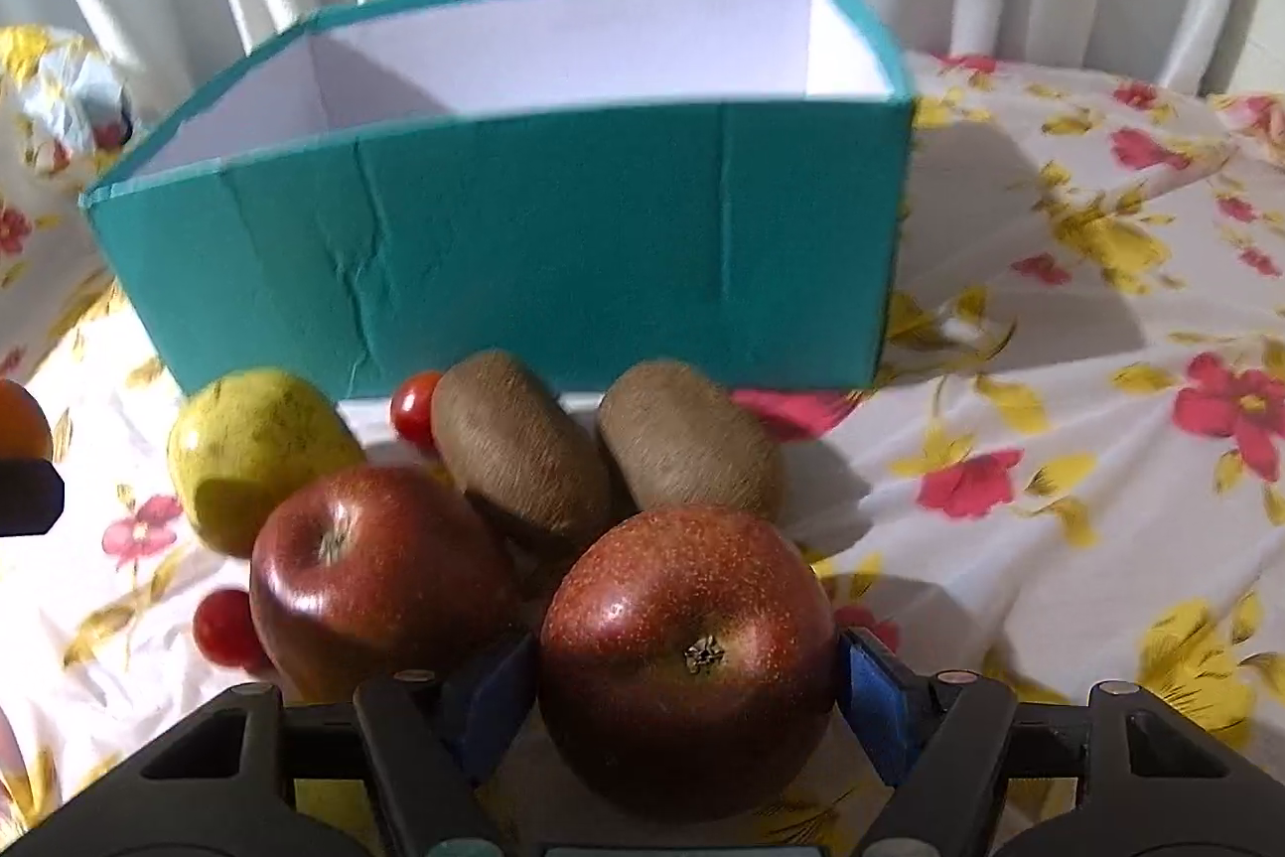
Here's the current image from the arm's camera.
The vertical direction in the picture that takes the pear located at 251,438 to the teal box located at 593,169 is up.
the apple located at 686,671 is the destination; in depth from the camera, the teal box located at 593,169 goes closer
Which way the pear located at 251,438 moves to reach the teal box located at 593,169, left or right in the image: right.
Toward the pear located at 251,438, the apple located at 686,671 needs a camera-frame move of 12.3 centimeters to the left, 4.1 centimeters up and 6.9 centimeters forward.
